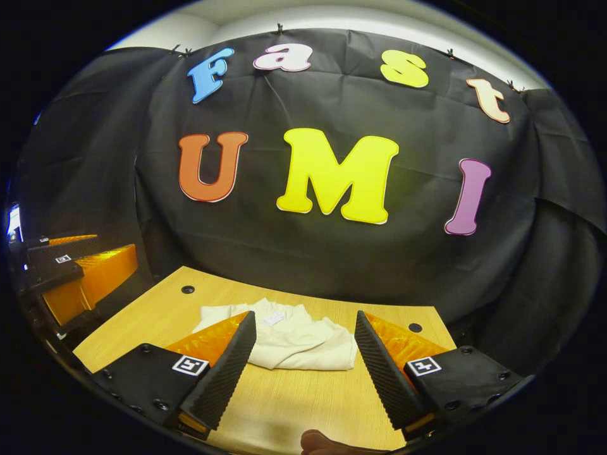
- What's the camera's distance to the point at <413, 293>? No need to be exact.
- ~705 mm
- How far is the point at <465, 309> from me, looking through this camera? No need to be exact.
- ~676 mm
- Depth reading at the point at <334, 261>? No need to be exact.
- ~713 mm
